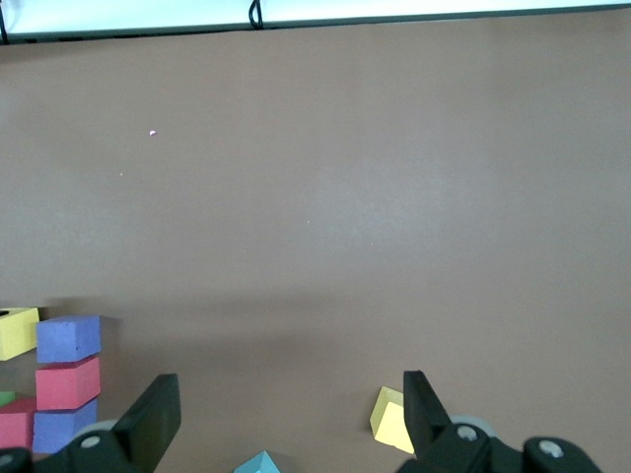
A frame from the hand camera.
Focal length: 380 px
Prompt: Estimate the camera's range to pixel (289, 451). [mm] Format: JSON
Response: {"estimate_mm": 606}

Prompt: Give me the depth of pixel (287, 280). [mm] Format: JSON
Response: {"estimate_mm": 610}

Prompt: camera distance: pixel (70, 55) less than pixel (96, 432)? Format: JSON
Response: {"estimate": false}

Prompt: From the camera, how far is pixel (348, 198) in mm? Format: JSON
Response: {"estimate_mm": 609}

Prompt: I'd like the distance from the camera to pixel (393, 73). [mm] Format: JSON
Response: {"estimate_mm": 609}

Prompt: Estimate how far pixel (289, 451) lies from pixel (348, 198) in the physical scene. [mm] Format: JSON
Response: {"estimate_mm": 416}

Prompt: Find the depth of pixel (525, 345). [mm] Format: JSON
Response: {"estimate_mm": 597}

Prompt: Based on this photo, what's the distance between pixel (287, 280) and pixel (96, 432) in mm? Format: JSON
Response: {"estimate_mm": 502}

